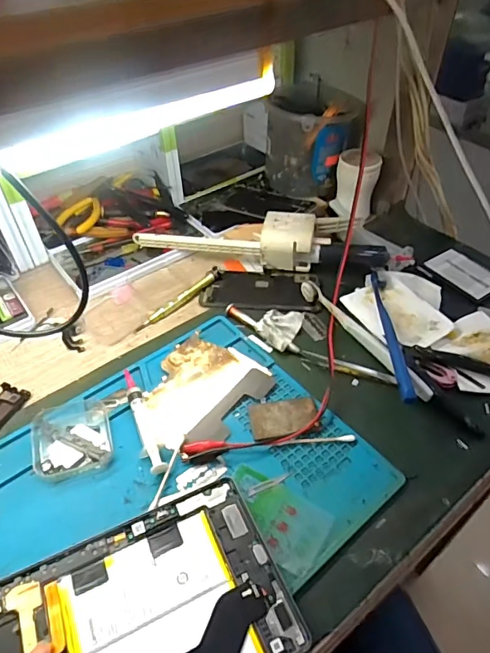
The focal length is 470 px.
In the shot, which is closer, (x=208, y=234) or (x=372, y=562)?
(x=372, y=562)

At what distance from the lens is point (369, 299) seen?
20.42 inches

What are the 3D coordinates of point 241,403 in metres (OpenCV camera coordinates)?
(-0.003, 0.071, 0.433)

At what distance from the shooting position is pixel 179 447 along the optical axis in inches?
15.61

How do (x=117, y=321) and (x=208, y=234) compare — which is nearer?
(x=117, y=321)

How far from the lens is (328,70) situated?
2.135ft

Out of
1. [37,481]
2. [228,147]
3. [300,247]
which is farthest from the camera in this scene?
[228,147]

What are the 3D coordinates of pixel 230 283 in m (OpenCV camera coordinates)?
(-0.017, -0.051, 0.554)

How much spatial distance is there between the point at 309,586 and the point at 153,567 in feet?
0.362

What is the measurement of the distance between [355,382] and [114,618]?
0.278 m

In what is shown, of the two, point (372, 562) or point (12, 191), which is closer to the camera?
point (372, 562)

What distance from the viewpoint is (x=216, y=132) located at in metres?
0.809

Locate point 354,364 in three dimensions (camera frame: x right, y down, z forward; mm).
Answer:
(109, 38, 467)

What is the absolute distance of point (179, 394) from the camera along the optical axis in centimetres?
43.6

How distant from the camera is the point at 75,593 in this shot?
31.9 centimetres

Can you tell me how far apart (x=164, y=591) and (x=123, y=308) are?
0.996 ft

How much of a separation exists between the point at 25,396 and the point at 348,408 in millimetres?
307

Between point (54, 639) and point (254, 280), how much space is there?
387 millimetres

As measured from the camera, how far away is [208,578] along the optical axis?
1.061 feet

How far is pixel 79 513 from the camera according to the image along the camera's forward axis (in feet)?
1.202

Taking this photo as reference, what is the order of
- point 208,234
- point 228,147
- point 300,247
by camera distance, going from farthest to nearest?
point 228,147 > point 208,234 > point 300,247

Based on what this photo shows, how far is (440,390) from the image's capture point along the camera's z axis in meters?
0.428

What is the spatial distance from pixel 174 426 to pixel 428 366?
0.249m
